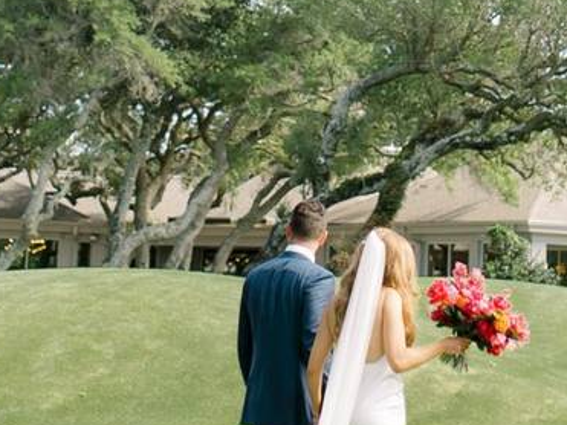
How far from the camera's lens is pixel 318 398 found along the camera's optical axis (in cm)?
825

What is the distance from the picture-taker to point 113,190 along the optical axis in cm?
4933

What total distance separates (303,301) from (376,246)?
60 centimetres

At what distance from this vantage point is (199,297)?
26.7 m

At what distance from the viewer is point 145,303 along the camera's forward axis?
1023 inches

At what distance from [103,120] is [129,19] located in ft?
16.3

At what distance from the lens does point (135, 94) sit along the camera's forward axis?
1557 inches

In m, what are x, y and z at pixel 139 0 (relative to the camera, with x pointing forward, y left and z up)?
(39.40, 3.49, 5.15)

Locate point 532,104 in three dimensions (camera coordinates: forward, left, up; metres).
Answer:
(32.62, -5.06, 2.19)

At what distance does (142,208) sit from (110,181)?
290 cm

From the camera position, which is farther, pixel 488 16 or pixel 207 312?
pixel 488 16

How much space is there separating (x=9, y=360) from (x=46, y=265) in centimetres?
3198

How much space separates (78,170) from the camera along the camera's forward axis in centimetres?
4401

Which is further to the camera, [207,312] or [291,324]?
[207,312]

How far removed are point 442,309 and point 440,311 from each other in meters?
0.01

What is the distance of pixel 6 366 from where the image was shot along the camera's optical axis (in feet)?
76.6

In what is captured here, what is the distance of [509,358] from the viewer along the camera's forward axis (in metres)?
25.1

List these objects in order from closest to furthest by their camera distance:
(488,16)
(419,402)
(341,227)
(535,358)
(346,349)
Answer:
(346,349) < (419,402) < (535,358) < (488,16) < (341,227)

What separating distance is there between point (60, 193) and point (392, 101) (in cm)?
1467

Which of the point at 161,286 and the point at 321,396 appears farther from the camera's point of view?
the point at 161,286

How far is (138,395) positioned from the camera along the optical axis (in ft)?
72.5

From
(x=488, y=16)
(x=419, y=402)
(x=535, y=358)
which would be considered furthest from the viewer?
(x=488, y=16)

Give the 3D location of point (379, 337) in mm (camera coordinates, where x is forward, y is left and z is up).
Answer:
(8022, -477, -617)
